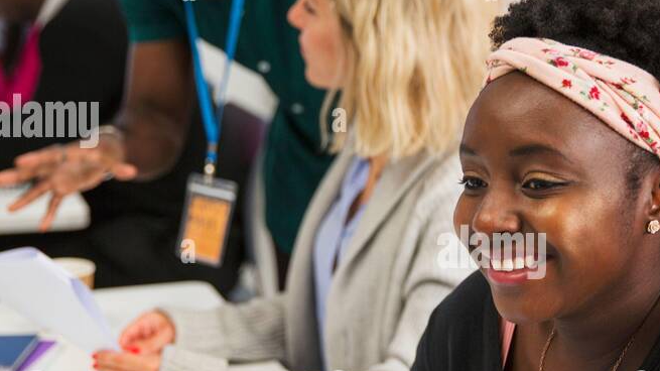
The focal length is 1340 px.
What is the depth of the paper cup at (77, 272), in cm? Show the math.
Edge pixels: (53, 258), (92, 288)
True size ≈ 8.8 cm
Size in pixels = √((92 - 53)² + (288 - 258)²) = 49 px
Depth = focal length · true size / size in pixels = 1340 · 8.8 / 49 = 240.7 cm
